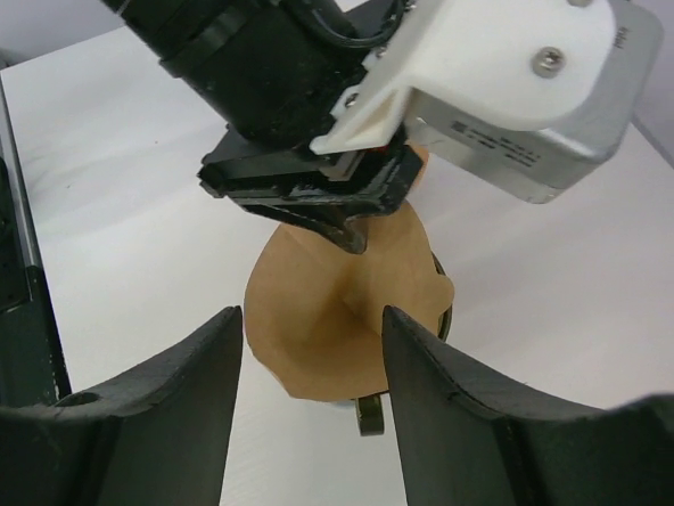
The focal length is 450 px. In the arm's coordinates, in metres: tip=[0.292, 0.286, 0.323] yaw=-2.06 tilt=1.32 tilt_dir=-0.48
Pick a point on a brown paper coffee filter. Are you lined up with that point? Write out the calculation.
Brown paper coffee filter: pixel (315, 301)
Spot straight below the gripper: (318, 371)
Error right in the image ≈ -0.002 m
Error up in the image ≈ 0.043 m
Image right, in the arm's axes = (cos(yaw), sin(yaw)) = (cos(-2.06), sin(-2.06)) = (-0.470, -0.883)
Image up, in the arm's axes = (-sin(yaw), cos(yaw)) = (0.883, -0.470)
Move = error right · image right + error up · image up = -0.002 · (-0.470, -0.883) + 0.043 · (0.883, -0.470) = (0.039, -0.018) m
New position = tip + move = (0.292, 0.286) + (0.039, -0.018) = (0.331, 0.268) m
Distance to move = √(0.039² + (-0.018)²) = 0.043 m
Lined up (within 0.02 m)? 0.043 ≥ 0.02, so no
